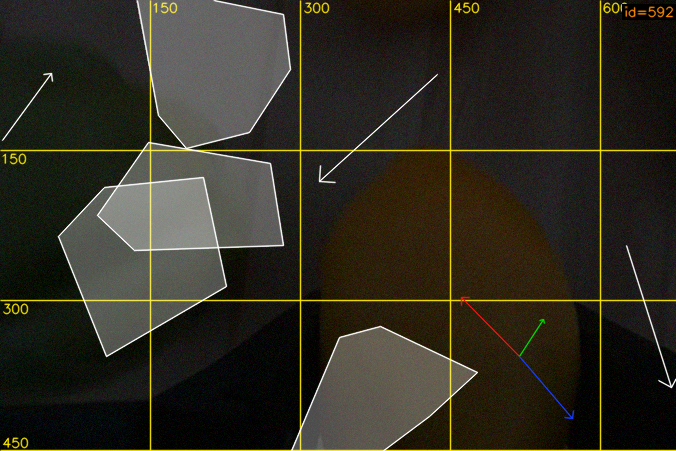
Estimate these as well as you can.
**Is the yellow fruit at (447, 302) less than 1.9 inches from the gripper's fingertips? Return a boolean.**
true

